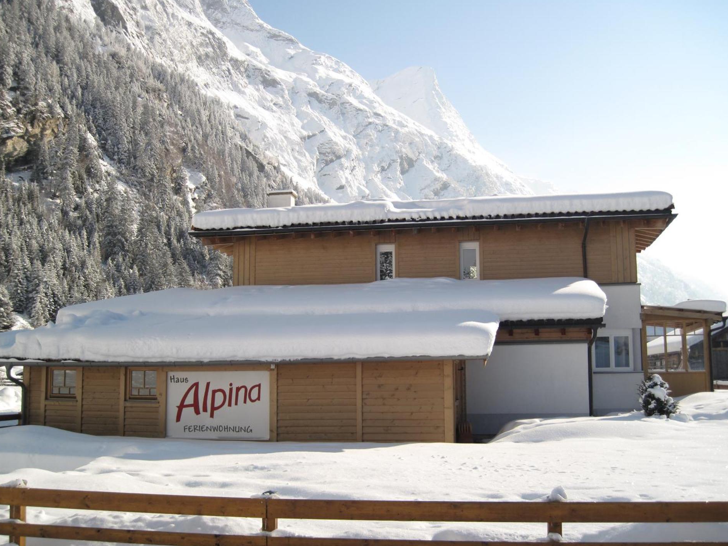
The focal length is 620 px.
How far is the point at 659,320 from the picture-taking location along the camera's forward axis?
63.5 ft

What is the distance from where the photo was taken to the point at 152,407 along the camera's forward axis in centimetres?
1469

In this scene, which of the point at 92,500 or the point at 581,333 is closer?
the point at 92,500

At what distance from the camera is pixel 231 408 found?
14.2m

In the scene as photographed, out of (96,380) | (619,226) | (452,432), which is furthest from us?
(619,226)

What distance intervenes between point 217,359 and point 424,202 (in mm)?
8396

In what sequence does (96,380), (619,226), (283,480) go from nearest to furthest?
(283,480) < (96,380) < (619,226)

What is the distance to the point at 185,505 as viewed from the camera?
5567 millimetres

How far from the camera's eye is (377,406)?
13.5 m

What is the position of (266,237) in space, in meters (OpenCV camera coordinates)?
(-3.15, -1.13, 20.00)

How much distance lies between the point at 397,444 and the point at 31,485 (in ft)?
22.0

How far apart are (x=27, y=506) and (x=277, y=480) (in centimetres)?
316

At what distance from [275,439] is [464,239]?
329 inches

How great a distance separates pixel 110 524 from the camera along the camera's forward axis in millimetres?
6523

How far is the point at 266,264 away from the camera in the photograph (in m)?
19.9

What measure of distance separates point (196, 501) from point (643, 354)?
1450 cm

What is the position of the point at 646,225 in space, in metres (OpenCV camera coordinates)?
(8.20, -1.39, 17.89)

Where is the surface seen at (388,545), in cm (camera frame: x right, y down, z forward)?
(20, 226, 514)

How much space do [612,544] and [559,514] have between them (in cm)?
46

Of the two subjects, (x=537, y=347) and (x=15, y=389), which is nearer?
(x=537, y=347)

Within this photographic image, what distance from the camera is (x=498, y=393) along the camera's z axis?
15.9m

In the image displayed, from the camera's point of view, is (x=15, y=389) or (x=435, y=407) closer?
(x=435, y=407)

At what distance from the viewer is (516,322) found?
15013mm
